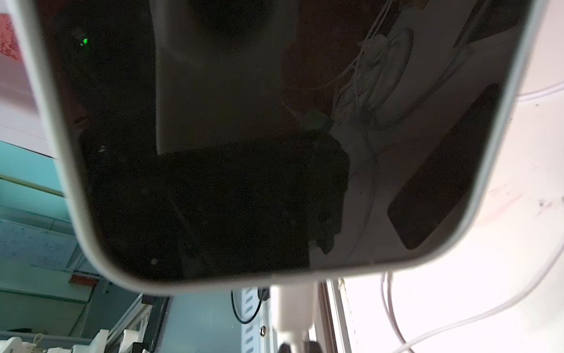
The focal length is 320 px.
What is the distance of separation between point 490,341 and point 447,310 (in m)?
0.028

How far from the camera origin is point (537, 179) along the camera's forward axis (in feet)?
0.596

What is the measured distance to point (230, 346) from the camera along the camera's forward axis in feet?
1.322

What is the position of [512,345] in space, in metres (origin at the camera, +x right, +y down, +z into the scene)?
(0.123, 0.084, 0.166)

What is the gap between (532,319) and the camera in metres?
0.162

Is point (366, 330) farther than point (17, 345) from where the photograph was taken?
No

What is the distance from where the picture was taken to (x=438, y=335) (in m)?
0.200

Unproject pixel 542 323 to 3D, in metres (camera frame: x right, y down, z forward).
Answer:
(0.133, 0.070, 0.159)

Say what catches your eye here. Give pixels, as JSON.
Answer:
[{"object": "dark screen", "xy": [289, 95]}, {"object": "white charging cable plug", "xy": [293, 308]}]

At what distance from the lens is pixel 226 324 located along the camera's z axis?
1.406 feet

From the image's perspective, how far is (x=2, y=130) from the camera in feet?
0.858

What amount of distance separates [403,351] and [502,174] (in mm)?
127

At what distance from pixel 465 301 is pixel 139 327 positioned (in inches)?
29.32

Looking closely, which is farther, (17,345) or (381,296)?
(17,345)

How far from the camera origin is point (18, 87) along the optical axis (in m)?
0.258

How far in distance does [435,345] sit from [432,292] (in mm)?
30

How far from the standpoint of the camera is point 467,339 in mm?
185
